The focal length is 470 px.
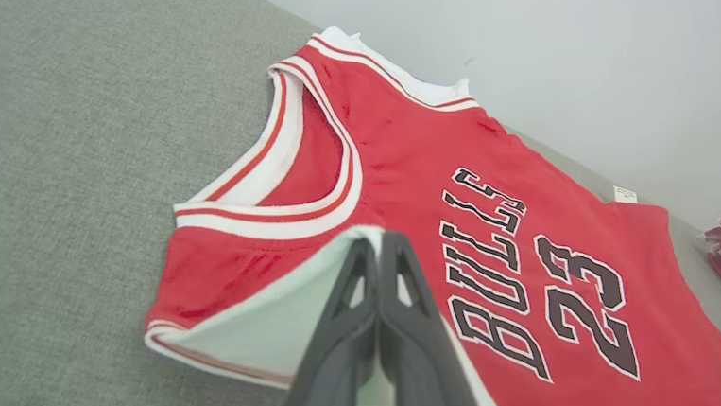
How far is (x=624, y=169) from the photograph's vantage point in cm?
76.4

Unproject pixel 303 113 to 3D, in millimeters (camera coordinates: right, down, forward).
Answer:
(-35, -56, 291)

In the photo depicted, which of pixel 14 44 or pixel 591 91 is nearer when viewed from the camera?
pixel 14 44

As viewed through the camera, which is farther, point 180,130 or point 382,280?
point 180,130

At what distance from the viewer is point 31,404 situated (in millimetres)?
146

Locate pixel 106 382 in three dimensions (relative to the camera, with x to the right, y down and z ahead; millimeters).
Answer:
(-87, 62, 158)

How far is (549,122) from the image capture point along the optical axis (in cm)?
70.1

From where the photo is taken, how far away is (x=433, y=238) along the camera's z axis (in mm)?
271

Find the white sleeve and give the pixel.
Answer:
(258,330)

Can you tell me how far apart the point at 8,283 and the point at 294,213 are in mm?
116

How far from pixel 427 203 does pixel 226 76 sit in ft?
0.484

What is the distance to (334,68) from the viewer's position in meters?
0.335

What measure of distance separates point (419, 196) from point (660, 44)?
548 mm

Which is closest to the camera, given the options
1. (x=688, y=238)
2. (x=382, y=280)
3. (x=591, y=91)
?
(x=382, y=280)

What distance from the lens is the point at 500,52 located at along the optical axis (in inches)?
24.64

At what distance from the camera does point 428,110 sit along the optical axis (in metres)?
0.378

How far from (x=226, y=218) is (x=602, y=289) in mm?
275

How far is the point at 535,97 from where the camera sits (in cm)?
67.2
